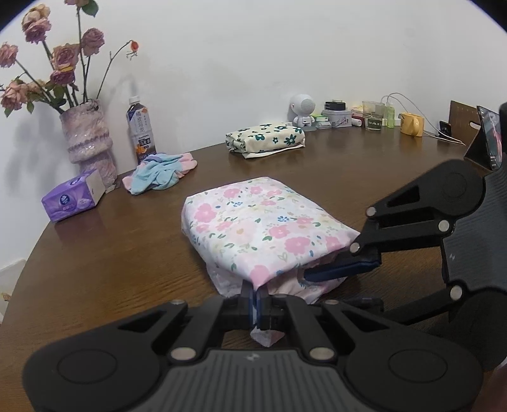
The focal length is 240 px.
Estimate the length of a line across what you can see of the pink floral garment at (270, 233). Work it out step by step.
Actual size ~ 14.8 cm
Edges: (190, 239), (352, 228)
Size in pixels = sqrt((352 - 190)**2 + (239 - 228)**2) = 162 px
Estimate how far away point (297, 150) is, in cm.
56.6
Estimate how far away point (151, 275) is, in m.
0.246
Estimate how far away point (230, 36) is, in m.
0.567
